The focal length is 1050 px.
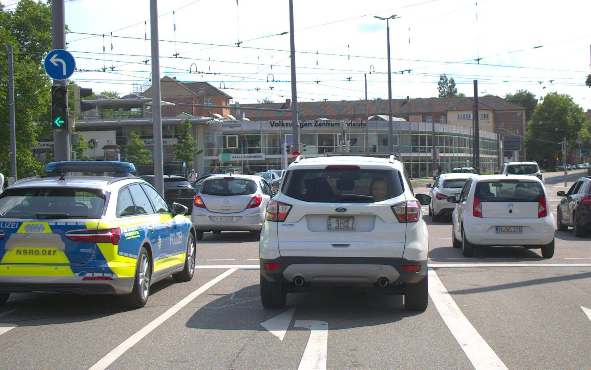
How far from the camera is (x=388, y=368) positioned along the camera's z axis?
821cm

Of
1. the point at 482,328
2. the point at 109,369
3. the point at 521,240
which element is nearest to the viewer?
the point at 109,369

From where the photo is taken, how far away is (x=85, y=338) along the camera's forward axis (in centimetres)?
973

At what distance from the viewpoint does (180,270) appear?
13244 mm

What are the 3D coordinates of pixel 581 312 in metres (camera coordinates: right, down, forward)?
(3.19, 1.44, 11.66)

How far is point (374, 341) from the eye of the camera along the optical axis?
9591 mm

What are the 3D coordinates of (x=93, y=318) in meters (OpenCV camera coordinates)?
(-2.04, 1.39, 10.73)

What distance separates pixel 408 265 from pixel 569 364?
2.43 m

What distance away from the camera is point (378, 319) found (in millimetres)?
10954

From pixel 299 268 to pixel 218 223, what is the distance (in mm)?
12635

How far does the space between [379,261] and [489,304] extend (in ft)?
7.87

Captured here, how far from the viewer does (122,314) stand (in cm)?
1115

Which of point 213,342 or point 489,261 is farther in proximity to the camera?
point 489,261

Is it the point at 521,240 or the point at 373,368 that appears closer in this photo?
the point at 373,368

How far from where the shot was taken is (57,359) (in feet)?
28.4

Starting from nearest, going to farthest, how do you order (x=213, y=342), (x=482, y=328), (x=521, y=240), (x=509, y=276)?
(x=213, y=342), (x=482, y=328), (x=509, y=276), (x=521, y=240)

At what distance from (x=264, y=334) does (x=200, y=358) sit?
135 cm

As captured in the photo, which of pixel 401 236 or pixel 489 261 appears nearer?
pixel 401 236

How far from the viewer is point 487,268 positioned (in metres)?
16.9

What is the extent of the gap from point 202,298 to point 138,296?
1.73 m

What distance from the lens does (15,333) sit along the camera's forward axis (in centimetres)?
997

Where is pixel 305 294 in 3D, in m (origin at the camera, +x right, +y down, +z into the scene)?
(0.13, 1.19, 11.18)

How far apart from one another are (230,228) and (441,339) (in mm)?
13677
